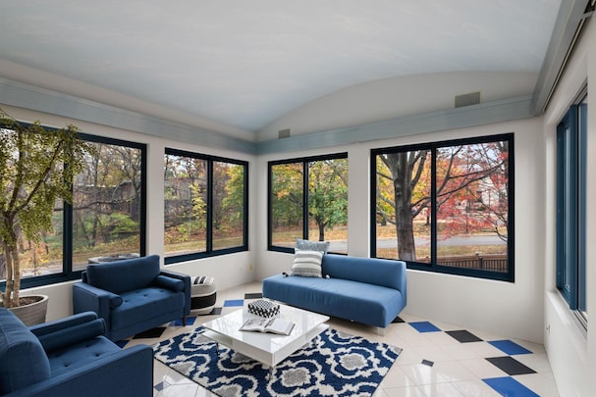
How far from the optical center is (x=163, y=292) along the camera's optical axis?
341 cm

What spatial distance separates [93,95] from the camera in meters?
3.54

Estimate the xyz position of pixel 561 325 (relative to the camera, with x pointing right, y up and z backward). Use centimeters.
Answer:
(195, -95, -222)

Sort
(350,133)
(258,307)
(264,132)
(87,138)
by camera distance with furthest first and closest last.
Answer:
(264,132), (350,133), (87,138), (258,307)

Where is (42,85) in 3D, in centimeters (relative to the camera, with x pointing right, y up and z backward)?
(-264, 117, -316)

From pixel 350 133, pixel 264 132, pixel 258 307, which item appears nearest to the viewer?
pixel 258 307

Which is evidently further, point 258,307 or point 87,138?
point 87,138

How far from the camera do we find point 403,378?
2417 mm

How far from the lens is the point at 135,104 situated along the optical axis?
155 inches

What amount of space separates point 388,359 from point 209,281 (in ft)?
7.52

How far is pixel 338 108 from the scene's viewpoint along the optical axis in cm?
459

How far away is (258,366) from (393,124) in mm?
3190

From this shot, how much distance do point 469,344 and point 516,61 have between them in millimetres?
2848

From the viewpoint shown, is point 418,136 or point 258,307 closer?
point 258,307

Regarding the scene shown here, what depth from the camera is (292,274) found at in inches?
166

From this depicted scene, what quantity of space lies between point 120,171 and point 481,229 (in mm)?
4494

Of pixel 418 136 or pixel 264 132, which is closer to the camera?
pixel 418 136

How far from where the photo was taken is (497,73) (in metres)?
3.33

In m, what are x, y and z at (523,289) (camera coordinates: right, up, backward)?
(2.36, -0.96, -3.14)

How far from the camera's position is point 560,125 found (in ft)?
9.10

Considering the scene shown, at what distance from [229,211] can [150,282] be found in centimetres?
187

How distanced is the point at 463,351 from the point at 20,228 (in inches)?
179

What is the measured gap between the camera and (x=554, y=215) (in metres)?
2.82
